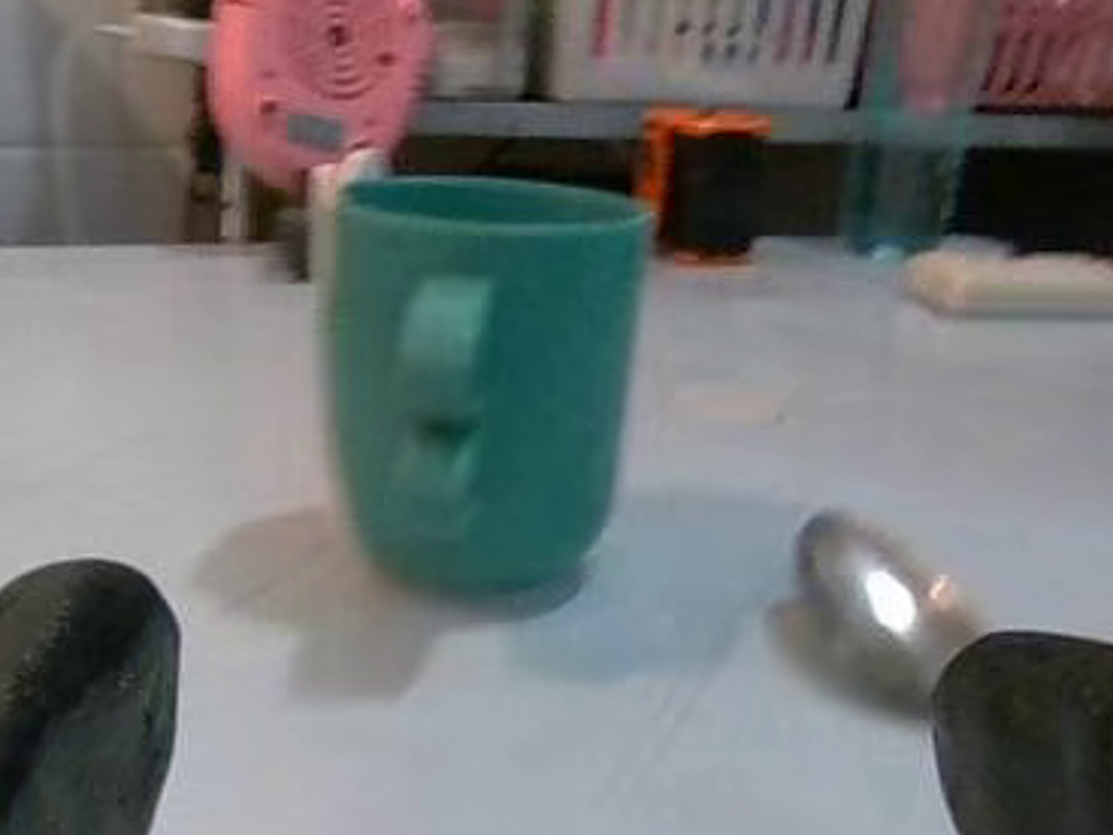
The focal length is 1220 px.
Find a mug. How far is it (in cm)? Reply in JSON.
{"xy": [482, 379], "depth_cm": 26.3}
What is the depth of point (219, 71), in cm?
68.0
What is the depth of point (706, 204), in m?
0.72
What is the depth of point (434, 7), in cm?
75.9
